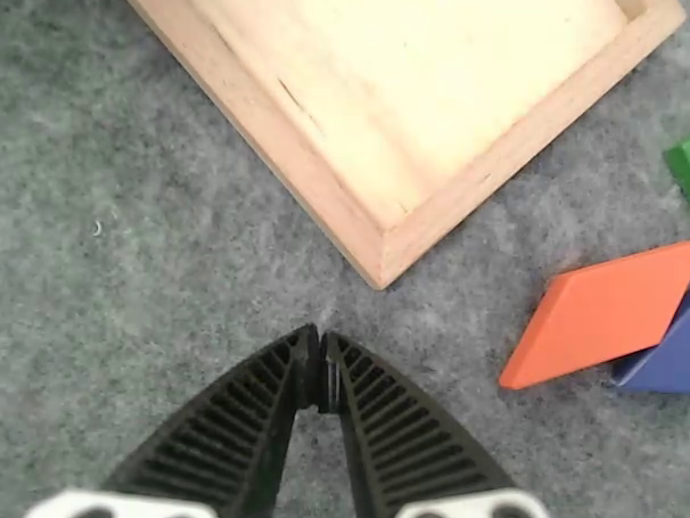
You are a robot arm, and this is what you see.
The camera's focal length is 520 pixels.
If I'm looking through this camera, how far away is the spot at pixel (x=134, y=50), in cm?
I'd estimate 13.3 cm.
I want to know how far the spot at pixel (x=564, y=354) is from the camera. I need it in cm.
That's 14.1 cm.
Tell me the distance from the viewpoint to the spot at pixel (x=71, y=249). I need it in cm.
Looks like 12.8 cm.
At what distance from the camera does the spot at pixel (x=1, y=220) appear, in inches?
5.0 in, roughly.
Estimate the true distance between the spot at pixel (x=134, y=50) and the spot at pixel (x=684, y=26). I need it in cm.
16.4 cm
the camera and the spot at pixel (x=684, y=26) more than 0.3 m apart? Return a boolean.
false
